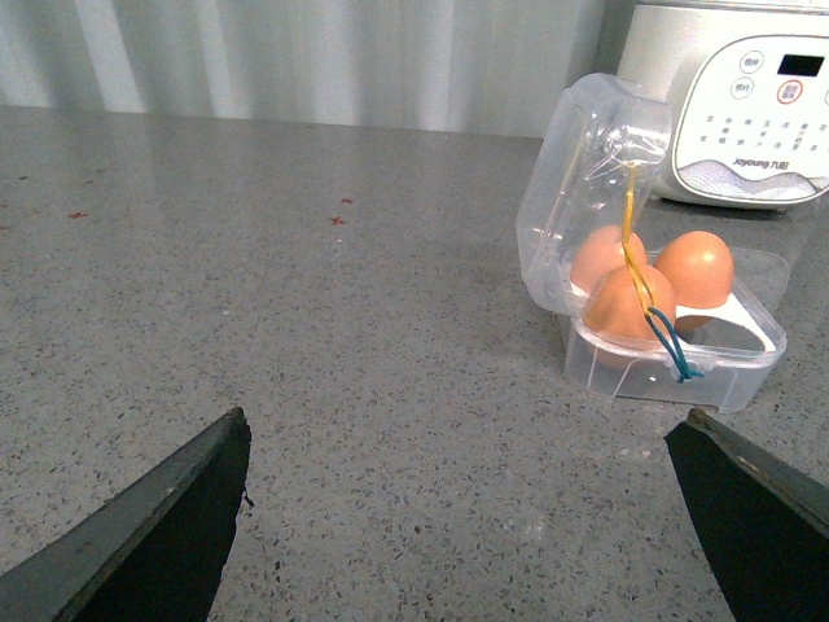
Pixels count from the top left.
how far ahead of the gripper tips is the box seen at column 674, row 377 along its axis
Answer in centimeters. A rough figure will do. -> 11 centimeters
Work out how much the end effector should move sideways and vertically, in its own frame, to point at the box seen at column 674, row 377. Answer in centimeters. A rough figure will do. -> right 11 centimeters; down 7 centimeters
